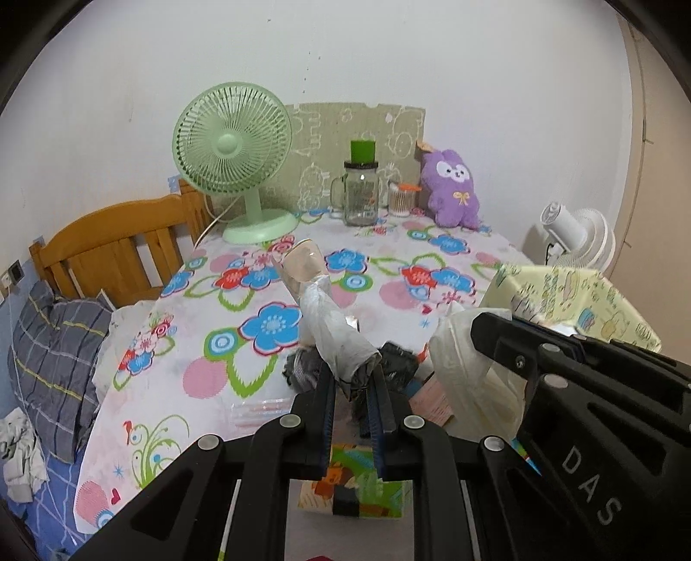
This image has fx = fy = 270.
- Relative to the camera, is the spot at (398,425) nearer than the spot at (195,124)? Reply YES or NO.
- YES
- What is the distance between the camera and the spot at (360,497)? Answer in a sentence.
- Seen from the camera, the spot at (360,497) lies at a depth of 14.4 cm.
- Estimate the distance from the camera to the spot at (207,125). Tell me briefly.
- The spot at (207,125) is at a depth of 31.8 cm.
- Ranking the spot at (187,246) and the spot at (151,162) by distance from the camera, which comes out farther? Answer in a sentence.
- Looking at the spot at (187,246) and the spot at (151,162), the one further back is the spot at (187,246).
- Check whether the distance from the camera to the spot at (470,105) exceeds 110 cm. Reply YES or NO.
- NO
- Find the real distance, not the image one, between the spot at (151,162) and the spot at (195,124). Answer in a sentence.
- The direct distance between the spot at (151,162) and the spot at (195,124) works out to 34.0 cm.
